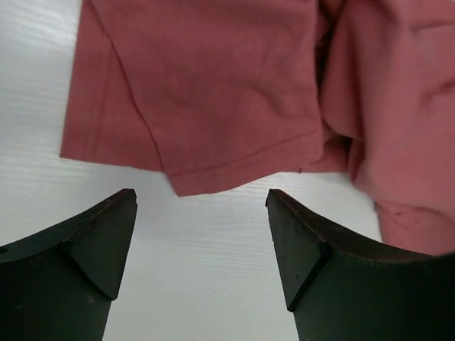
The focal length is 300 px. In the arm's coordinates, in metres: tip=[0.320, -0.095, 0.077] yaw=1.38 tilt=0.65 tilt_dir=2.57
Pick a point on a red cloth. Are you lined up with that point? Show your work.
Red cloth: at (220, 82)
Going straight down, the gripper lands at: (178, 157)
Offset right in the image ≈ 0.024 m
Offset up in the image ≈ 0.054 m
Image right, in the arm's axes = (cos(yaw), sin(yaw)) = (cos(1.38), sin(1.38)) = (0.190, 0.982)
Image up, in the arm's axes = (-sin(yaw), cos(yaw)) = (-0.982, 0.190)
Move = offset right × image right + offset up × image up = 0.024 × (0.190, 0.982) + 0.054 × (-0.982, 0.190) = (-0.048, 0.034) m
Goal = tip + move = (0.320, -0.095) + (-0.048, 0.034) = (0.272, -0.061) m
Length of the move = √((-0.048)² + 0.034²) = 0.059 m
Lined up (within 0.02 m)? 0.059 ≥ 0.02, so no
